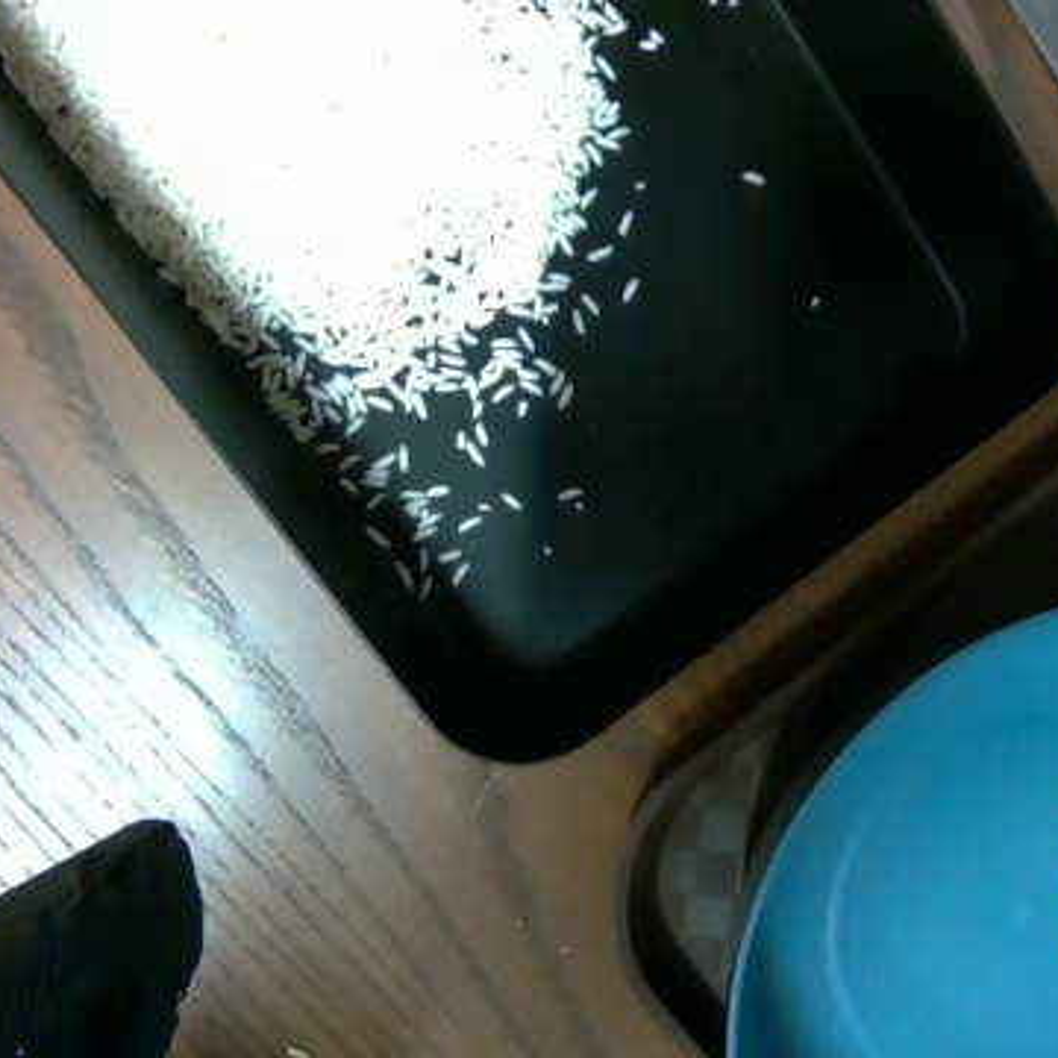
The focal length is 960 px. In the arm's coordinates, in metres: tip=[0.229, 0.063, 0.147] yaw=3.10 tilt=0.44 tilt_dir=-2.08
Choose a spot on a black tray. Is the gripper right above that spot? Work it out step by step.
Black tray: pixel (850, 324)
Where the gripper would land: (508, 620)
Offset right in the image ≈ 0.092 m
Offset up in the image ≈ 0.078 m
Image right, in the arm's axes = (cos(yaw), sin(yaw)) = (cos(3.10), sin(3.10)) = (-0.999, 0.042)
Image up, in the arm's axes = (-sin(yaw), cos(yaw)) = (-0.042, -0.999)
Move = offset right · image right + offset up · image up = 0.092 · (-0.999, 0.042) + 0.078 · (-0.042, -0.999) = (-0.095, -0.074) m
Goal = tip + move = (0.229, 0.063) + (-0.095, -0.074) = (0.134, -0.011) m
Length of the move = √((-0.095)² + (-0.074)²) = 0.120 m
Lined up (within 0.02 m)? 0.120 ≥ 0.02, so no
